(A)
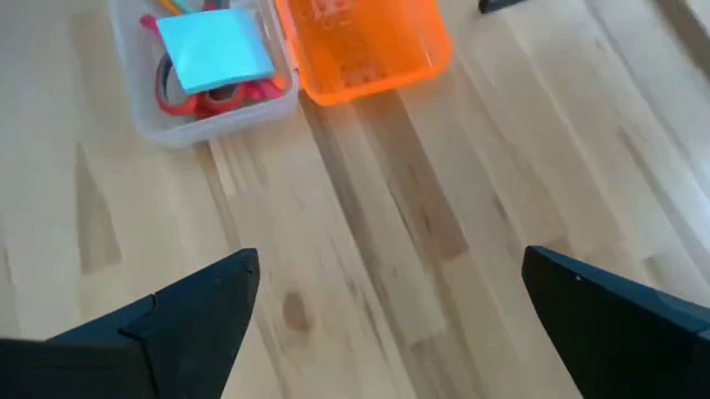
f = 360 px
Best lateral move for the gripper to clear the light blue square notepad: right.
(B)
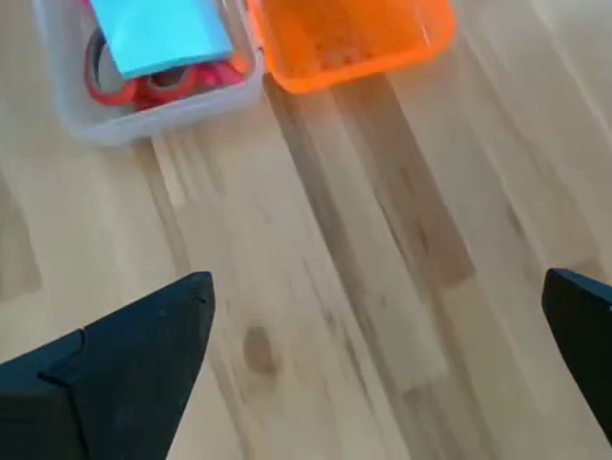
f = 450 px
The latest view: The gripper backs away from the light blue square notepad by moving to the right.
